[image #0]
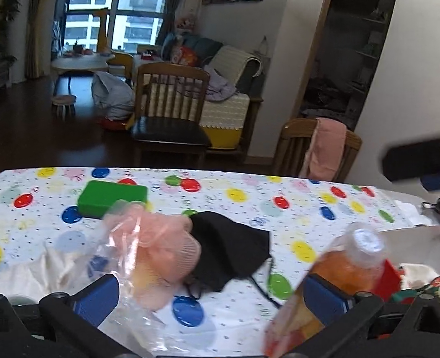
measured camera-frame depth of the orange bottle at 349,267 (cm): 21.3
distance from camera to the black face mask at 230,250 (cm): 38.9
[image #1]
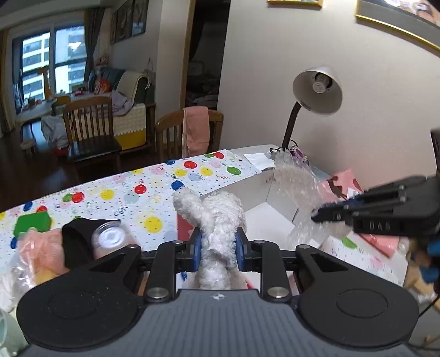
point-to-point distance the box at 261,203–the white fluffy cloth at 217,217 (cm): 43.1
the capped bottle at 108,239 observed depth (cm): 19.1
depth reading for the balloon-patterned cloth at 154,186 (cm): 56.7
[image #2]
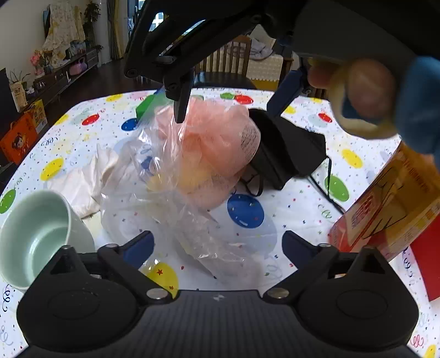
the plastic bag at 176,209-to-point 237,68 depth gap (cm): 136.5
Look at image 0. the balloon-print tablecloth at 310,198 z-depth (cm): 62.9
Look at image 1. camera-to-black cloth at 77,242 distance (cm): 33.6
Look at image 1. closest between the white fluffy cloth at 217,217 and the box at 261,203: white fluffy cloth
